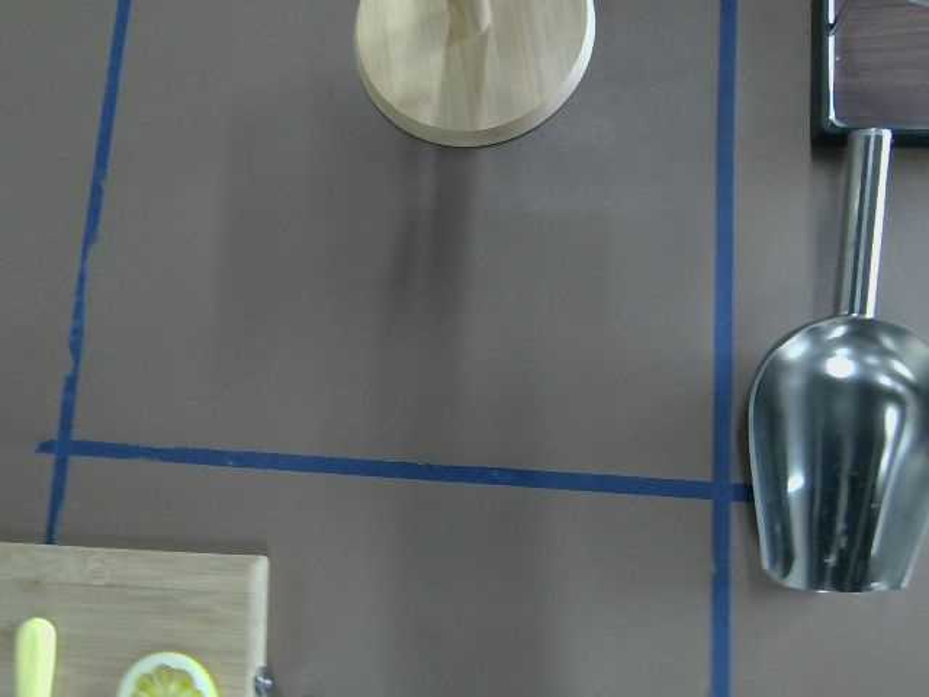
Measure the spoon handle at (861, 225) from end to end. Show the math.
Physical size ≈ 9.4 cm
Edges: (853, 314), (871, 128)
Apparent size = √((871 - 853)² + (314 - 128)²) = 187 px
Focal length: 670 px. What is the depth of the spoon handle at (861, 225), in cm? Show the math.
Depth = focal length × physical size / apparent size = 670 × 9.4 / 187 = 33.7 cm
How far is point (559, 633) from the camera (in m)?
0.377
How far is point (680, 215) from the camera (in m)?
0.399
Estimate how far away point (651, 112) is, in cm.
40.9
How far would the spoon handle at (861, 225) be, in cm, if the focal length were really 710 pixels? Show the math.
Depth = focal length × physical size / apparent size = 710 × 9.4 / 187 = 35.7 cm
